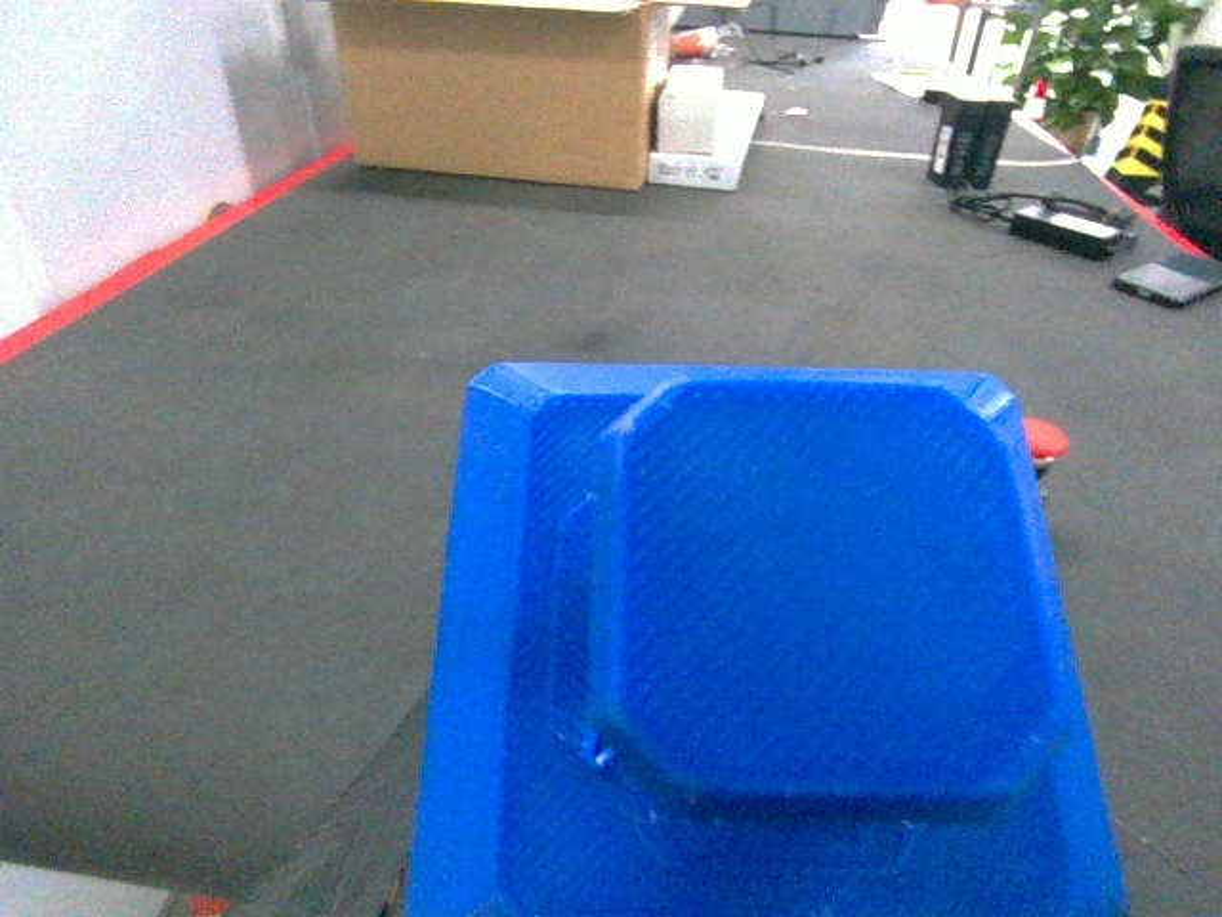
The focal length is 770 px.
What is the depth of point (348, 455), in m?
0.606
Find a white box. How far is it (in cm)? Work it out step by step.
Position in the image: (690, 104)
Edges: (657, 107), (718, 110)
Size in pixels = sqrt((718 - 657)**2 + (110 - 107)**2) = 61 px
True size ~ 9.0 cm
Distance from the camera = focal length * true size / size in pixels = 770 * 9.0 / 61 = 113.6 cm
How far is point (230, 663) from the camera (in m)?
0.440
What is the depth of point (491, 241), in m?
0.982
